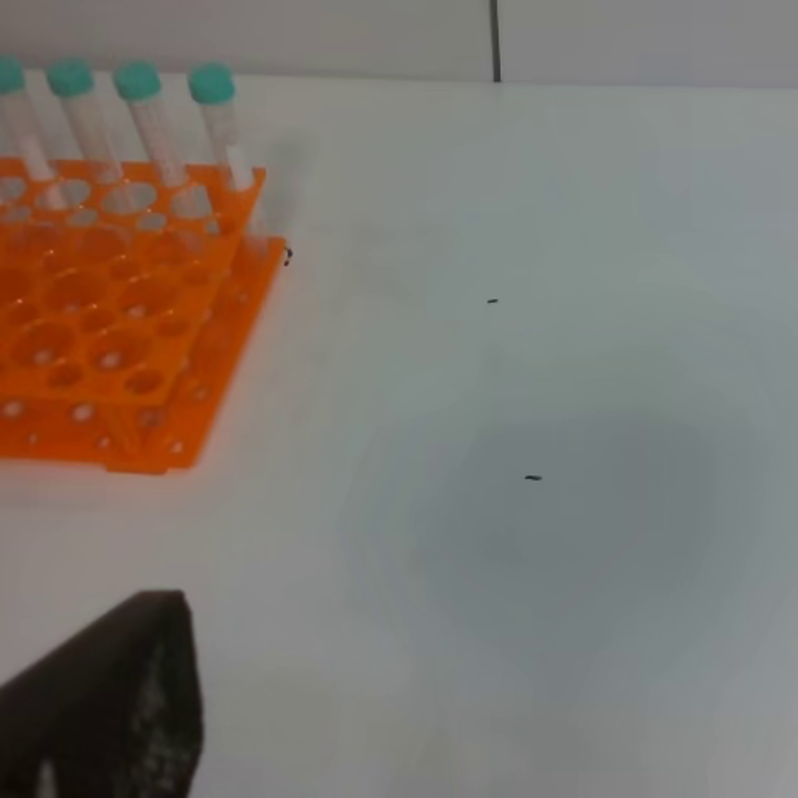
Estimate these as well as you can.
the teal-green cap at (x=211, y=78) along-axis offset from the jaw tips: 40.6 centimetres
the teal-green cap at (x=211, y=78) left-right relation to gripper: left
